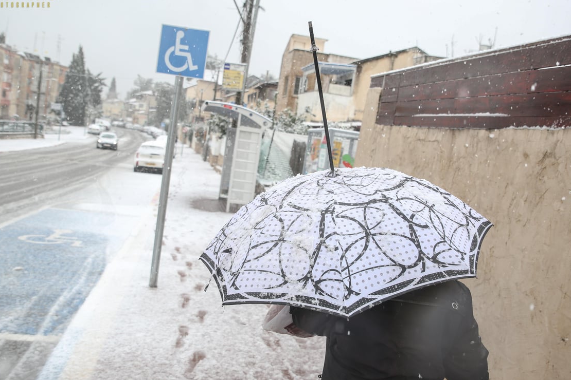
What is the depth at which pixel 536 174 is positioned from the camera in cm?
347

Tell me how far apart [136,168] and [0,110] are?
47.0 m

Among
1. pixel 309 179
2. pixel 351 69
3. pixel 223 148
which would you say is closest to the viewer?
pixel 309 179

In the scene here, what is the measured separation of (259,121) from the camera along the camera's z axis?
12.9 m

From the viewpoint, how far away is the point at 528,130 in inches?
144

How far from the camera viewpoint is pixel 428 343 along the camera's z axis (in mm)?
1726

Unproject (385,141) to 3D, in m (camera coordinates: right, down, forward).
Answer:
(1.37, -0.66, 6.38)

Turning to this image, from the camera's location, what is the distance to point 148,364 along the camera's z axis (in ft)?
12.6

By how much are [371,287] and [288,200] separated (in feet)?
1.81

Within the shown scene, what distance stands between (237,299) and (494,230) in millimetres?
2850

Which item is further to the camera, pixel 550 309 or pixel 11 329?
pixel 11 329

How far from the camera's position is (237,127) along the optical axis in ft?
42.1

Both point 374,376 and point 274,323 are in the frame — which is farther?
point 274,323

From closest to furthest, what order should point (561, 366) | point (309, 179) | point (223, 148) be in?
point (309, 179) < point (561, 366) < point (223, 148)

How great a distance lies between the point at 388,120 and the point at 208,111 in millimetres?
8246

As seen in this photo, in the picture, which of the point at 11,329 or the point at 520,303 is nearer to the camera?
the point at 520,303

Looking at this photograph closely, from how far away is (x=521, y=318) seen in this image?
3.38 meters

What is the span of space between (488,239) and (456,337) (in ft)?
7.91

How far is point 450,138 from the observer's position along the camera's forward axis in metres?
4.77

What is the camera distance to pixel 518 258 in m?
3.50

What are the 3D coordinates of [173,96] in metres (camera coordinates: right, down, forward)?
(-1.36, -1.13, 5.65)

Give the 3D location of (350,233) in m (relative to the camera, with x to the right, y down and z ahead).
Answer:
(0.24, 0.16, 1.76)

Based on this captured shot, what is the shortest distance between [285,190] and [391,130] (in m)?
4.40
